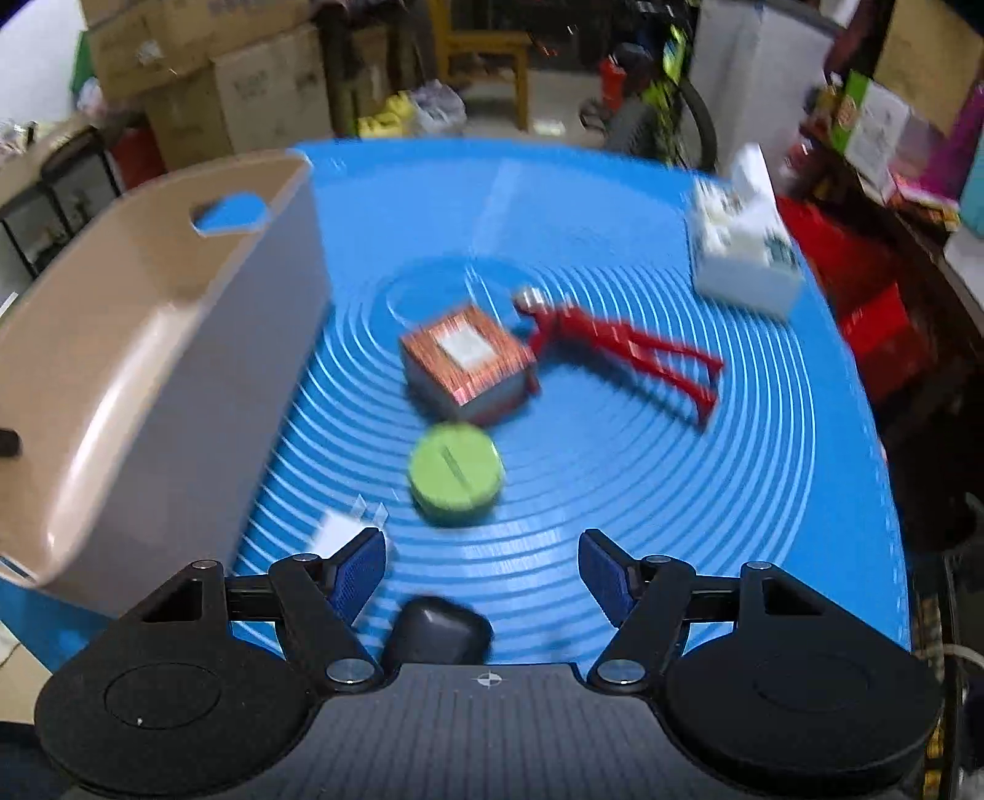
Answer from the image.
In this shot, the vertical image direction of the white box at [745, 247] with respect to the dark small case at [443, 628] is up.
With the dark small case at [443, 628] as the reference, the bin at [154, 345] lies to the left in the picture.
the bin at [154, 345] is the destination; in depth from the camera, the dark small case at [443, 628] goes farther
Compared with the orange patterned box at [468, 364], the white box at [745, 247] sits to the right in the photo.
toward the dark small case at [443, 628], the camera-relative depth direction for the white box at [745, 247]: closer
